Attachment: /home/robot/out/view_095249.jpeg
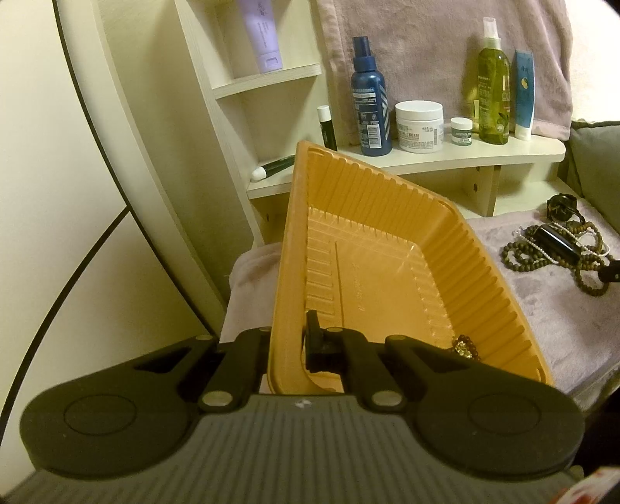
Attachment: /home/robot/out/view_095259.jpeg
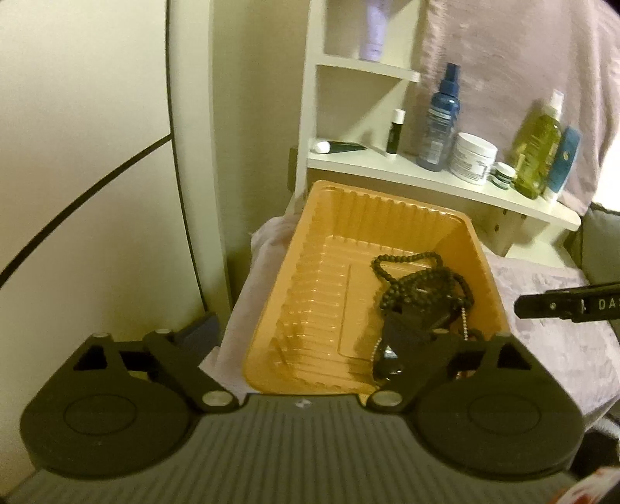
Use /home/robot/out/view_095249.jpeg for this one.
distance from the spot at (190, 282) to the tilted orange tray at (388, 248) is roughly 0.393 m
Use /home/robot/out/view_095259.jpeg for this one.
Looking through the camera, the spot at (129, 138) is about 0.322 m away.
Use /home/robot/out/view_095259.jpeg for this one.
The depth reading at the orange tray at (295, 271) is 0.242 m.
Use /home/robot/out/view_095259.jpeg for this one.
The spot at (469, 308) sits 0.260 m from the camera.
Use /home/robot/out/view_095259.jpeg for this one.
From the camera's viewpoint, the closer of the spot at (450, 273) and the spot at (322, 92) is the spot at (450, 273).
